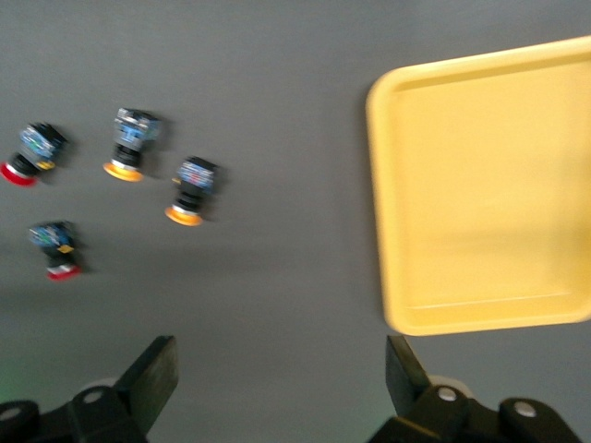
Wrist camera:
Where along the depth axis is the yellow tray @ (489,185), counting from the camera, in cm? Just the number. 41.8
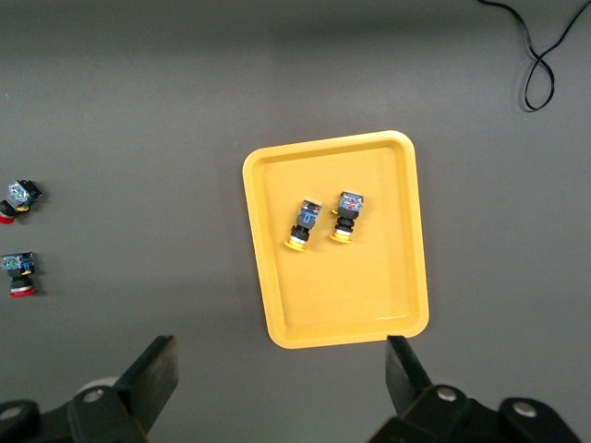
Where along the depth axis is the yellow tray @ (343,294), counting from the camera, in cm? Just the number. 60.9
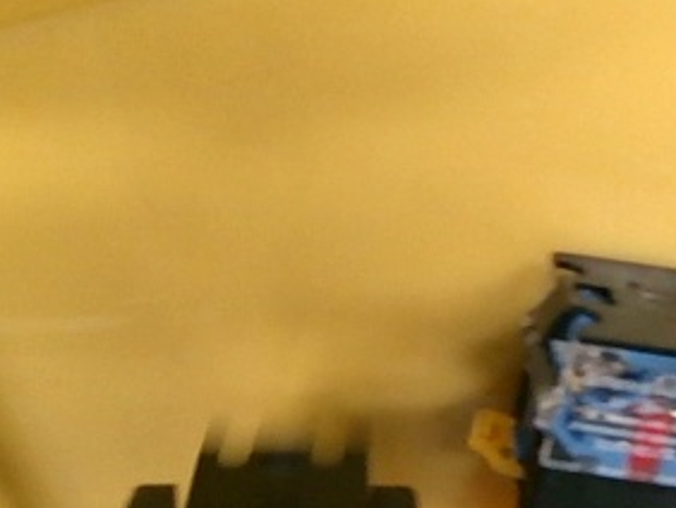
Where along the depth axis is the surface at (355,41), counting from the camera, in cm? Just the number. 15.1
